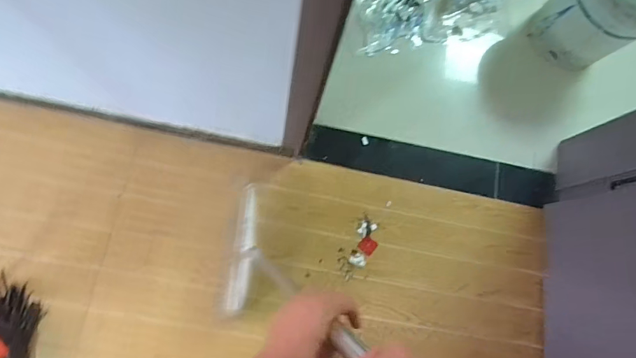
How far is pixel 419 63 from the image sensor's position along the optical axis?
1297 millimetres

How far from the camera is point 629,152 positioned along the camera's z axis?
3.342 feet

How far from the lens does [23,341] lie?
942 millimetres

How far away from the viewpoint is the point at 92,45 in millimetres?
899

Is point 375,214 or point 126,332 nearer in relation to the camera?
point 126,332

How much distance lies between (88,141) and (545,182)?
1259mm

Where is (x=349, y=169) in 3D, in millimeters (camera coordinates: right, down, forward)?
(92, -27, 1169)

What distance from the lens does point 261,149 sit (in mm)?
1085

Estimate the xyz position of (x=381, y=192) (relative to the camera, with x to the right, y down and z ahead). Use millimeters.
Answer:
(182, 40, 1166)

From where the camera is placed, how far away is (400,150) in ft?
3.938

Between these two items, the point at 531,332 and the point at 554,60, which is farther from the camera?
the point at 554,60

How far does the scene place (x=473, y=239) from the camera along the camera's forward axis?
3.567 ft

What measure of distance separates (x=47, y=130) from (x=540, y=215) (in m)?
1.375

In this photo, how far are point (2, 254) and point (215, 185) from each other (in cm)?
55.4

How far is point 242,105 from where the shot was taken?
103.7 cm

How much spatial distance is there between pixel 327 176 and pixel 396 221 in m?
0.235

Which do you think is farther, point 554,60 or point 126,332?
point 554,60

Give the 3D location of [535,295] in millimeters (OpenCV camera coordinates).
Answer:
(585, 314, 1086)

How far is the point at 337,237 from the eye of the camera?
108.7 cm

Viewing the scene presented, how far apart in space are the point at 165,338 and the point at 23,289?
1.201 feet

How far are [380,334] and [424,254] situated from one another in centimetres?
25.1
